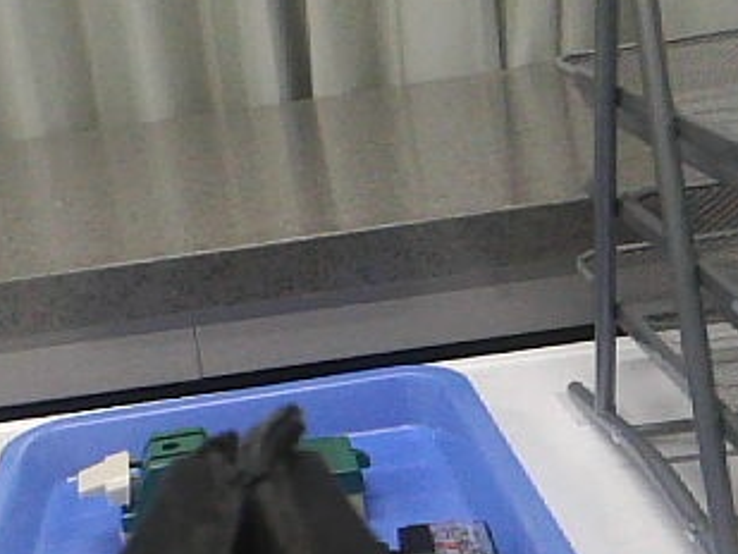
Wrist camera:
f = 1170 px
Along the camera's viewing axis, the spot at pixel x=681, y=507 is 524 millimetres out.
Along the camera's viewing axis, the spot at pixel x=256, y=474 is 111 millimetres out.
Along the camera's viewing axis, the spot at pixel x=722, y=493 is 474 millimetres out.
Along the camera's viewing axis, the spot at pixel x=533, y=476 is 608 millimetres out.
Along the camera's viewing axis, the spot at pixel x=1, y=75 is 1282 millimetres out.
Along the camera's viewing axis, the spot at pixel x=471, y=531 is 499 millimetres out.
